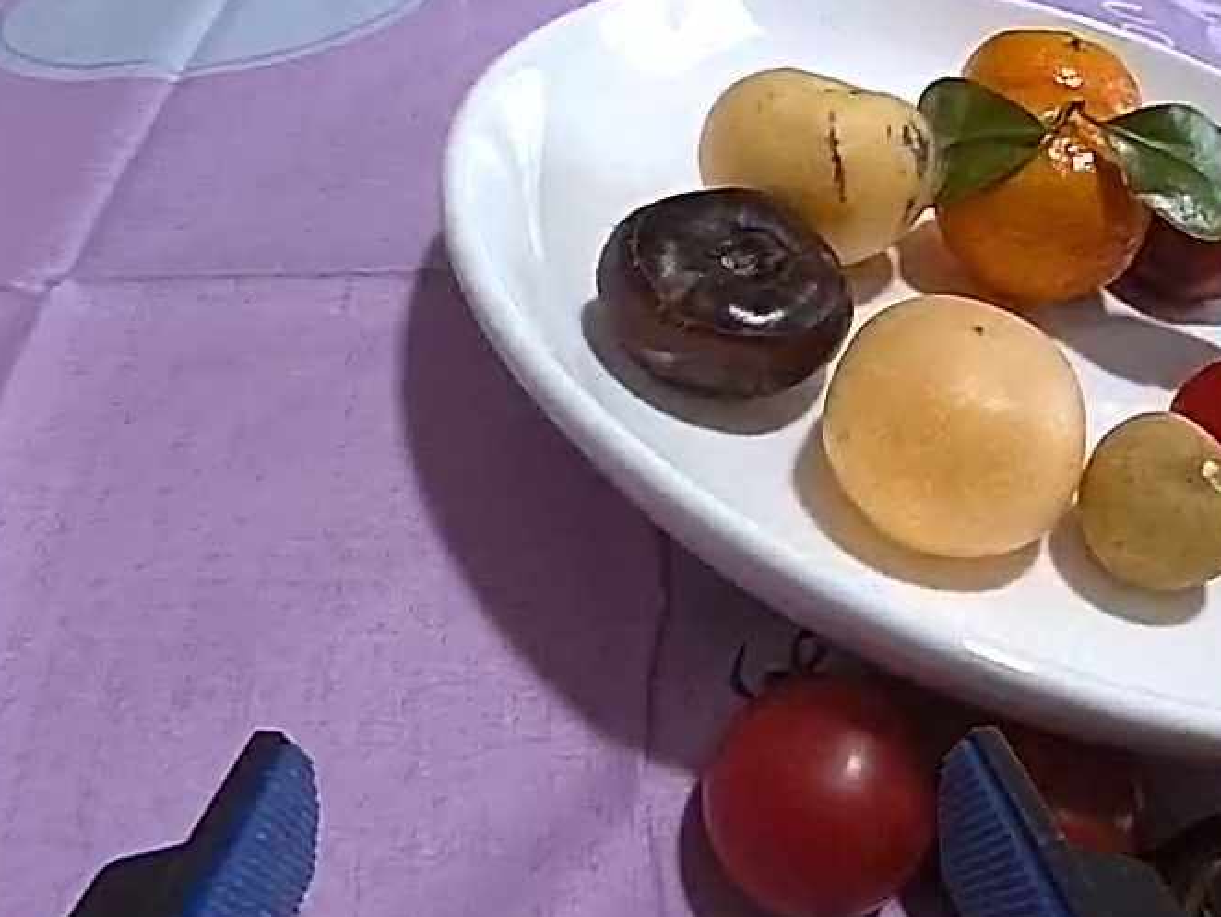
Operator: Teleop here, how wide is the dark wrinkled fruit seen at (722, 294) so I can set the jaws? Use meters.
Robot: ~0.042 metres.
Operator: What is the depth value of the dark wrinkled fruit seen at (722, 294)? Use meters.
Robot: ~0.184 metres.
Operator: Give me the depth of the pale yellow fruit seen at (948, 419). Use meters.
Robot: ~0.161 metres.
